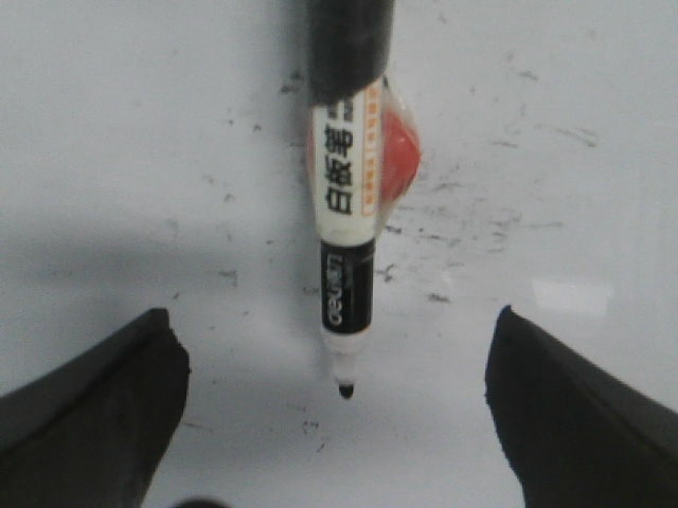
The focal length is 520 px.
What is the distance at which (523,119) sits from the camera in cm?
13.6

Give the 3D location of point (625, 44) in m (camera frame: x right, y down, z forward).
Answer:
(0.068, -0.044, 0.125)

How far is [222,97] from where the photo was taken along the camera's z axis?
139 millimetres

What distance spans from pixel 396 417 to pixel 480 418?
0.03m

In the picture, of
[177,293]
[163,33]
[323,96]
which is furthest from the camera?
[177,293]

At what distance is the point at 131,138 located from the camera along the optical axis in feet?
0.48

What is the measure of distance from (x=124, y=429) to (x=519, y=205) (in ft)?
0.38

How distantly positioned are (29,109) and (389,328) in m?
0.13

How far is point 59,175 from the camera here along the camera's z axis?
155 mm

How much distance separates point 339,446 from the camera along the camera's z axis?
0.21m

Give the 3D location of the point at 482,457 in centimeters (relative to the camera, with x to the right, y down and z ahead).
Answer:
(5.7, 9.1, 21.0)

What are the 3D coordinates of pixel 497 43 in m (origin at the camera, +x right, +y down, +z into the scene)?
(0.038, -0.045, 0.127)

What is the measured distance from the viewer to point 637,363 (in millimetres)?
176

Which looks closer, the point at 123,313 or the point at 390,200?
the point at 390,200

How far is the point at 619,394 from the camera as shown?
0.235ft

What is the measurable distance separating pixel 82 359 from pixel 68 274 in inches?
3.79

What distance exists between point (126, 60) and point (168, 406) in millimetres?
88

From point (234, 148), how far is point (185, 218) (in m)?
0.03

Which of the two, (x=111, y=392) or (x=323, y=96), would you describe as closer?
(x=111, y=392)

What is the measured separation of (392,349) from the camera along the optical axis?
182mm

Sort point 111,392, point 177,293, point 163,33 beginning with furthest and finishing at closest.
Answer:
point 177,293 > point 163,33 > point 111,392

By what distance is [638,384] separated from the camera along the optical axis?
181mm
